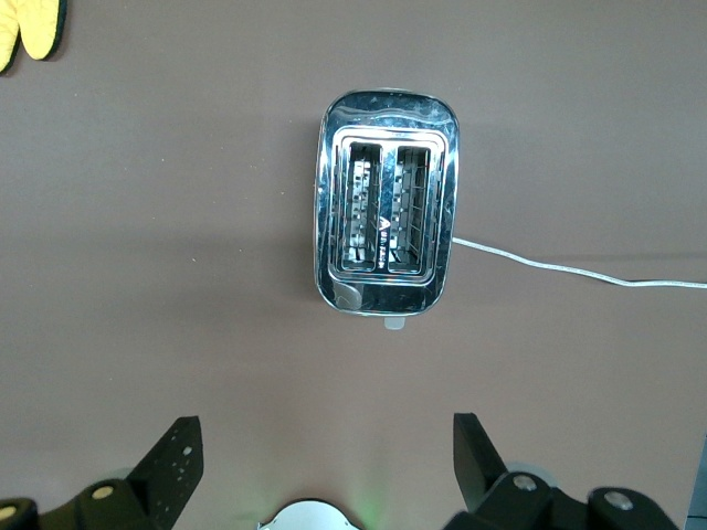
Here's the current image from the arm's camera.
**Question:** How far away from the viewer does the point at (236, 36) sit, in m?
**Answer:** About 0.599m.

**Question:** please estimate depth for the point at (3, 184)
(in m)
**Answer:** Approximately 0.635m.

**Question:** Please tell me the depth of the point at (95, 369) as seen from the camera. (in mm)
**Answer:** Somewhere near 695mm.

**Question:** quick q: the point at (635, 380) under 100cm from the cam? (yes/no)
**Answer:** Yes.

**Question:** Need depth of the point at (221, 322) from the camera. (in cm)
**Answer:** 68.3cm from the camera.

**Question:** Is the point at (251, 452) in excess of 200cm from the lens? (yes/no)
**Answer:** No.

